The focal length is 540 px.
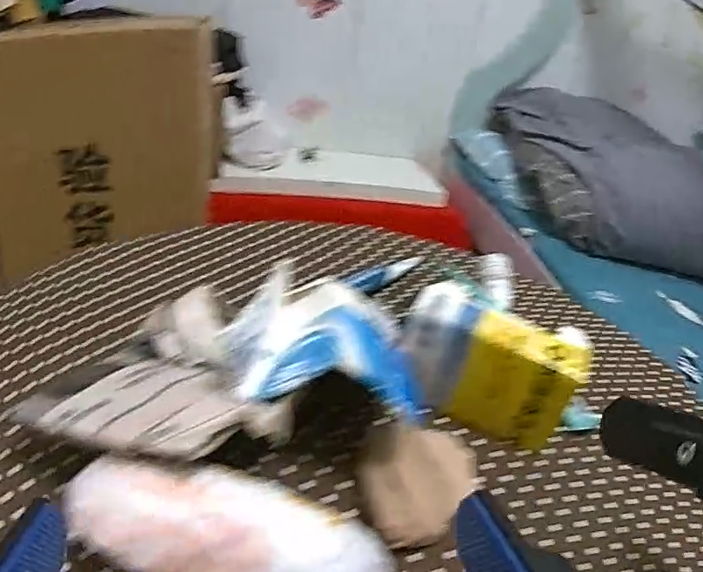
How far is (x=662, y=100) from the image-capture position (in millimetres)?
1808

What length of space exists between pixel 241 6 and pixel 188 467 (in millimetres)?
1594

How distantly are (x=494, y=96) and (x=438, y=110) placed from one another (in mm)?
203

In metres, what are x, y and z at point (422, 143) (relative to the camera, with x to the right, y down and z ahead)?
(0.252, -0.490, 1.790)

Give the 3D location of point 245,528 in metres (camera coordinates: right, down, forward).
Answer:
(-0.034, 0.081, 0.163)

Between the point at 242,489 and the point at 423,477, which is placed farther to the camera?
the point at 423,477

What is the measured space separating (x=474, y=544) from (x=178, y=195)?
100.2cm

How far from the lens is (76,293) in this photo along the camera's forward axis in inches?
12.81

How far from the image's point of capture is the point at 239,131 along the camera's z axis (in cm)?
143.1

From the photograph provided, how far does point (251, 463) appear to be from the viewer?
0.237 meters

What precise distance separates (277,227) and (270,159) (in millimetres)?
1102

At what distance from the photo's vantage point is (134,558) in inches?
5.95

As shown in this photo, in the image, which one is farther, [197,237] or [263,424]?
[197,237]

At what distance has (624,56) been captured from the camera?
170.2 centimetres

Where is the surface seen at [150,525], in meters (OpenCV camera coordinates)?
(-0.065, 0.079, 0.155)

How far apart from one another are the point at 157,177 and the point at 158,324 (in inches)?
30.96

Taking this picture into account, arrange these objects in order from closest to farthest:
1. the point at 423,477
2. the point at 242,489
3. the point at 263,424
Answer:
the point at 242,489
the point at 263,424
the point at 423,477

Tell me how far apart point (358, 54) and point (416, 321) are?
5.006 ft

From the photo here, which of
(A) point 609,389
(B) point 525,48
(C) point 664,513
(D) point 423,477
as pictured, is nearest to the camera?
(D) point 423,477

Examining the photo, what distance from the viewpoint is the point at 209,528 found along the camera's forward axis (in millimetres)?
160

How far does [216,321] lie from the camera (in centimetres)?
26.9

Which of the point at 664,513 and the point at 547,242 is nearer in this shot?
the point at 664,513

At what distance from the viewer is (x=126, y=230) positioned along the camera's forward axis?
1.010 meters
